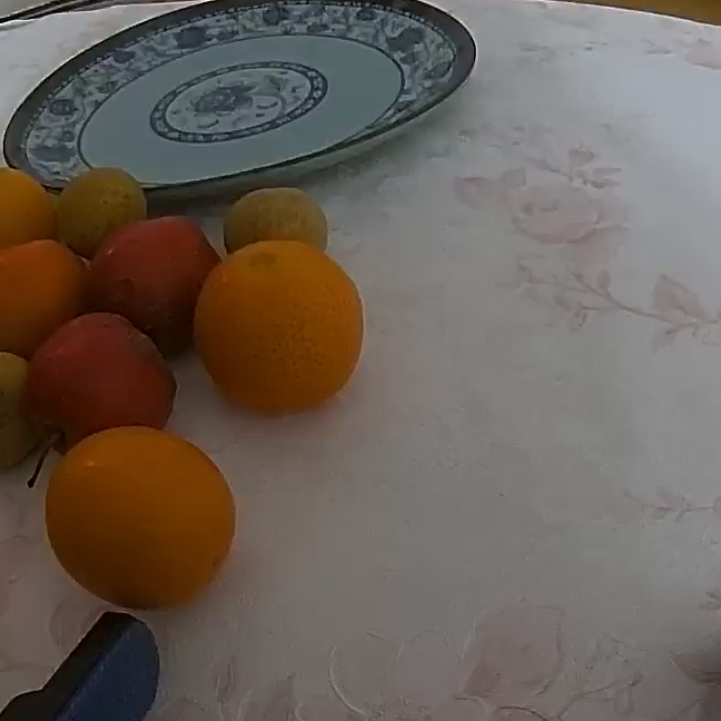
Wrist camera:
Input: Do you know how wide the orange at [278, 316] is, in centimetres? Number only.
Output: 3.4
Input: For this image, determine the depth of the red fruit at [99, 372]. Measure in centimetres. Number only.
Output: 11.8
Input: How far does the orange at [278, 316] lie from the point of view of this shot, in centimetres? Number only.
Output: 12.5
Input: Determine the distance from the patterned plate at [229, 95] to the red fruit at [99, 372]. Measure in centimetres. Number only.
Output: 15.9
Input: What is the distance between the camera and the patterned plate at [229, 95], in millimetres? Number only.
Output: 228
